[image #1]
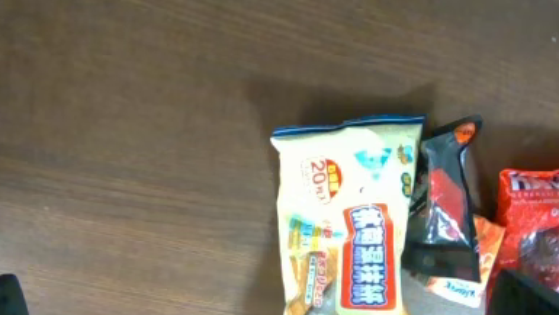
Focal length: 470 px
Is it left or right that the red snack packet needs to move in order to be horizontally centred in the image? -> Left.
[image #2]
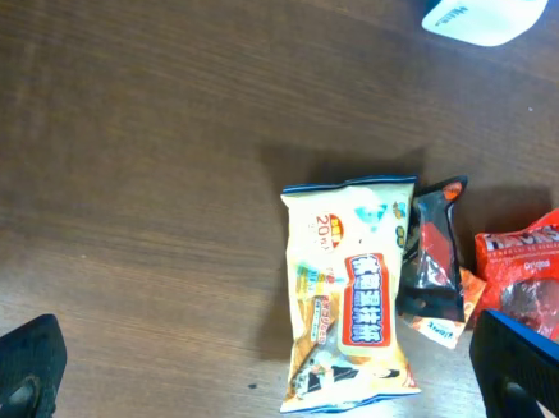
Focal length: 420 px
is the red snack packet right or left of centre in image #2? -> Right.
